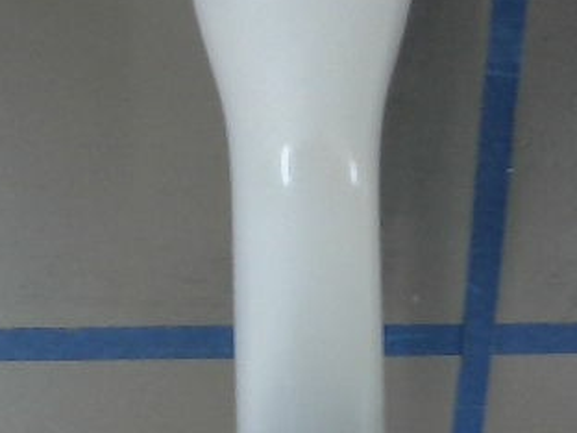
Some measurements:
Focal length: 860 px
Input: Tell me how far into the scene the spot at [195, 221] sits, measured from the camera.
A) 37 cm B) 23 cm C) 60 cm
Output: B
Input: How far back from the lens is the spot at [478, 326]?
A) 26 cm B) 14 cm
Output: A
Input: How far back from the lens is the spot at [219, 343]?
A) 14 cm B) 77 cm C) 43 cm D) 24 cm
Output: D
Input: How far do you reckon the spot at [459, 415] is from the spot at [219, 343]?
A) 4 cm B) 8 cm
Output: B
Input: Checking: how far is the spot at [182, 210] from my camera right now?
A) 45 cm B) 23 cm C) 6 cm D) 12 cm
Output: B
Input: Compute the norm of the vector from the spot at [195, 221] to the spot at [503, 213].
A) 17 cm B) 9 cm
Output: B
